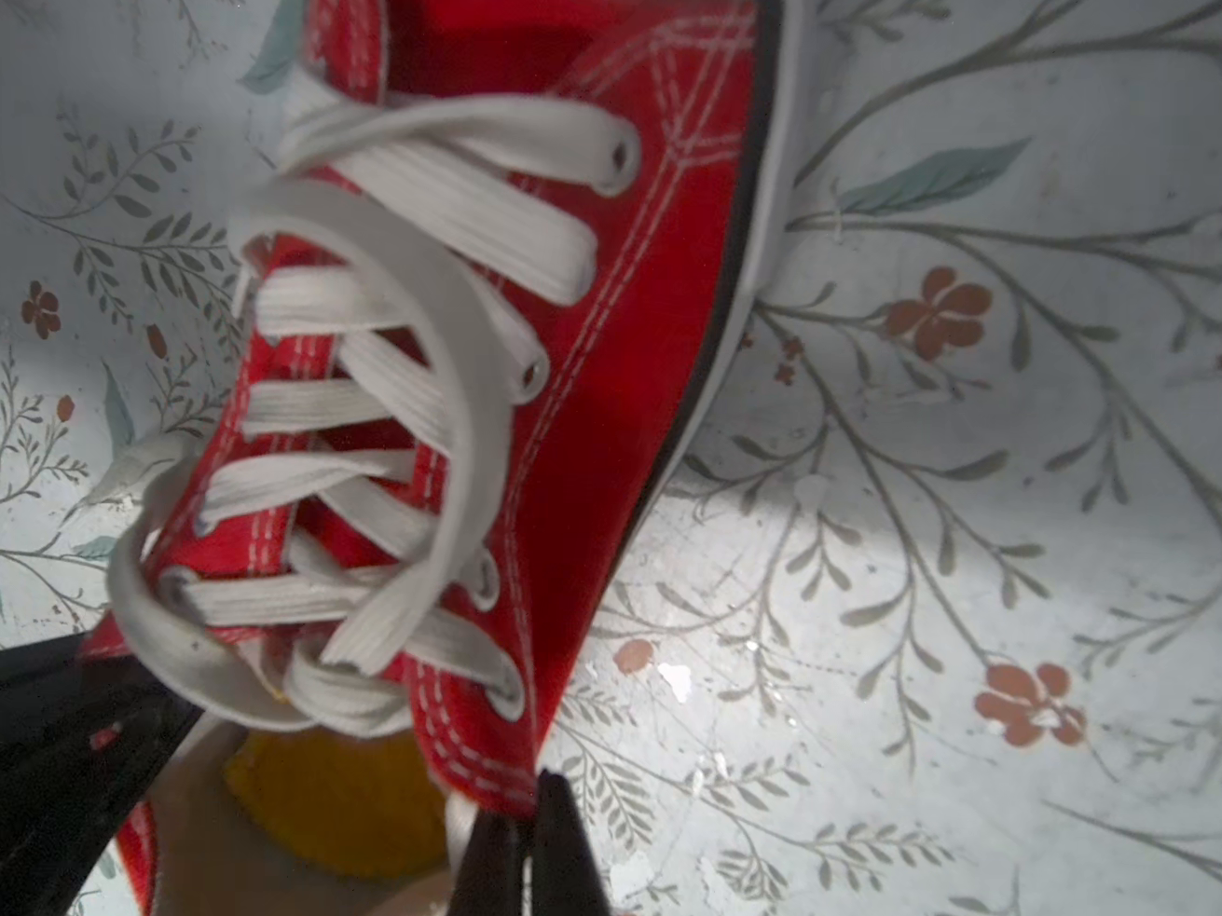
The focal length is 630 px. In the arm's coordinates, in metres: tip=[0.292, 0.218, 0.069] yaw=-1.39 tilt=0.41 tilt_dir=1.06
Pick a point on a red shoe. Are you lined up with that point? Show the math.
Red shoe: pixel (535, 118)
Spot straight below the gripper: (621, 626)
Gap right in the picture ≈ -0.005 m
Gap up in the picture ≈ 0.093 m
Picture right, in the arm's axes = (cos(yaw), sin(yaw)) = (cos(-1.39), sin(-1.39)) = (0.180, -0.984)
Picture up, in the arm's axes = (-sin(yaw), cos(yaw)) = (0.984, 0.180)
Move = gap right × picture right + gap up × picture up = -0.005 × (0.180, -0.984) + 0.093 × (0.984, 0.180) = (0.091, 0.022) m
Target = tip + move = (0.292, 0.218) + (0.091, 0.022) = (0.383, 0.240) m
Length of the move = √(0.091² + 0.022²) = 0.094 m
Lined up (within 0.02 m)? 0.094 ≥ 0.02, so no
